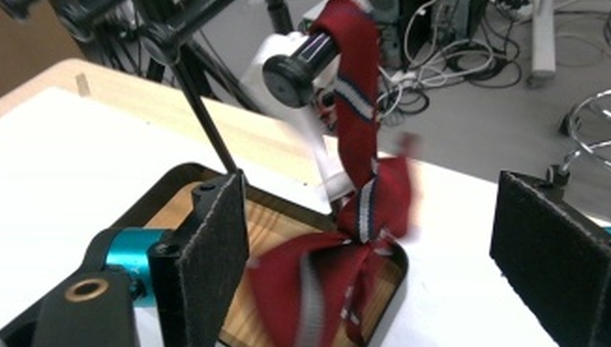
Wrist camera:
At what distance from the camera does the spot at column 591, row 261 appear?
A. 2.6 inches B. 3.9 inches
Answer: A.
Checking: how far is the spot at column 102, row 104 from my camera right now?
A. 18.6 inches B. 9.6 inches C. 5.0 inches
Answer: A.
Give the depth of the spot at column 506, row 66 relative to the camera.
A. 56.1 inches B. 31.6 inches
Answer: A.
